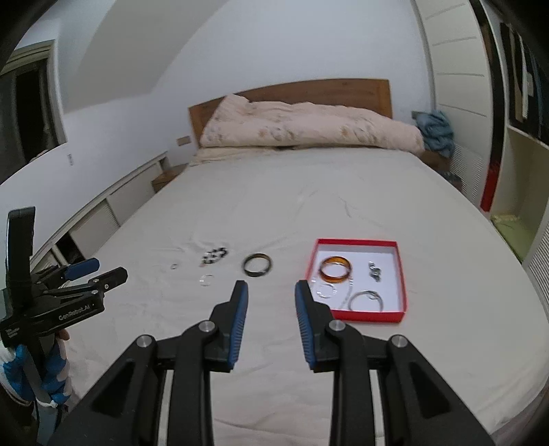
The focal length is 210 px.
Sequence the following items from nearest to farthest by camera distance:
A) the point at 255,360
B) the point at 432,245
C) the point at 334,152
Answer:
the point at 255,360 < the point at 432,245 < the point at 334,152

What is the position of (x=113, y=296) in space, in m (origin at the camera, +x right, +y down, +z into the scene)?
(-0.493, 0.206, 0.498)

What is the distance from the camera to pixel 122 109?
4.261 feet

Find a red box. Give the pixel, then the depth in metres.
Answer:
(401, 274), 0.366 metres

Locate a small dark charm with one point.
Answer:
[374,269]

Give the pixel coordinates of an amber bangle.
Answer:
(335,270)

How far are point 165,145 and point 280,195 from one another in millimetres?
1832

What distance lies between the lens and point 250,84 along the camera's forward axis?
149.6 cm

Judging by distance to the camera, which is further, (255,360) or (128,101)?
(128,101)

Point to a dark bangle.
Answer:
(257, 264)

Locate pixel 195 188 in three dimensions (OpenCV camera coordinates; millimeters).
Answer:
(-426, -234, 1101)

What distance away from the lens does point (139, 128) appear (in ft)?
5.135

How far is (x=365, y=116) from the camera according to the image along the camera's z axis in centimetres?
121.5

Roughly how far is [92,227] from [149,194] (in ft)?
2.440

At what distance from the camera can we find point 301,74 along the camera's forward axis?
54.44 inches

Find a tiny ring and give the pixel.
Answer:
[174,266]

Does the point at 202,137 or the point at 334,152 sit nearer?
the point at 334,152

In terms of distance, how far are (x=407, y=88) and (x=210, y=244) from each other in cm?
196.6

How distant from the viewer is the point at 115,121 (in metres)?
1.252

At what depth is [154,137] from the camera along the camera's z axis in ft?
5.873

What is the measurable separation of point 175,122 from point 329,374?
230.2cm

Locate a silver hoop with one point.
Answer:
[366,299]

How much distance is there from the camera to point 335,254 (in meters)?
0.503
